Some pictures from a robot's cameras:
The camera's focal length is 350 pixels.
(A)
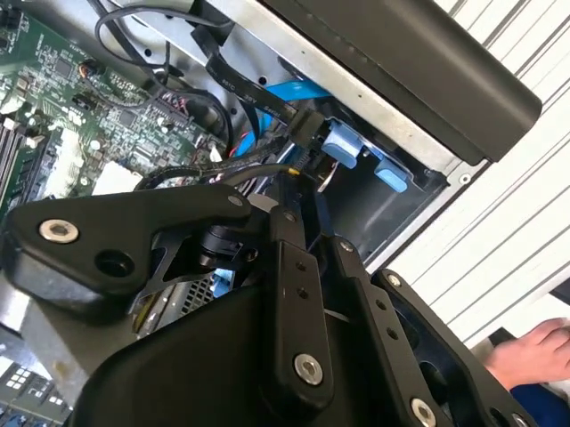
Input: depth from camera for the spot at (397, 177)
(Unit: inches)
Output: Roughly 6.5 in.
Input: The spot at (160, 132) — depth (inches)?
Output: Roughly 12.0 in.
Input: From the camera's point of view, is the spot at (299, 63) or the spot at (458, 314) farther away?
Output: The spot at (458, 314).
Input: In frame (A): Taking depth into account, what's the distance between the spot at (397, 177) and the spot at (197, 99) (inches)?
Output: Roughly 7.3 in.
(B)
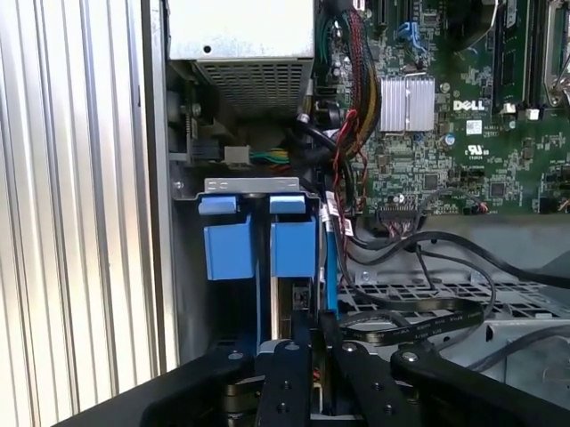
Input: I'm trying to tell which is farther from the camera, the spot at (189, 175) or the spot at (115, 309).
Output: The spot at (115, 309).
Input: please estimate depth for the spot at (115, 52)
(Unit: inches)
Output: Roughly 12.3 in.
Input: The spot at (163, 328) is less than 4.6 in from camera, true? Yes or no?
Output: No.
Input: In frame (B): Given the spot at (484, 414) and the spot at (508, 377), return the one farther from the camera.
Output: The spot at (508, 377).
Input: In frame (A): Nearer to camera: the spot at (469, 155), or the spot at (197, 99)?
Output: The spot at (469, 155).
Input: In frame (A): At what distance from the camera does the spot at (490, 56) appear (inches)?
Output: Roughly 5.5 in.
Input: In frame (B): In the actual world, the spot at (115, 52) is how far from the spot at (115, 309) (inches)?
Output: Roughly 9.3 in.
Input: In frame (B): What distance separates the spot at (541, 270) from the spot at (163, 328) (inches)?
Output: Roughly 11.0 in.
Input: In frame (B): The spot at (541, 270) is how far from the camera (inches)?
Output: Roughly 10.8 in.
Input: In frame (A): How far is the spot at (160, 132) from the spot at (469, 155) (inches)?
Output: Roughly 9.7 in.
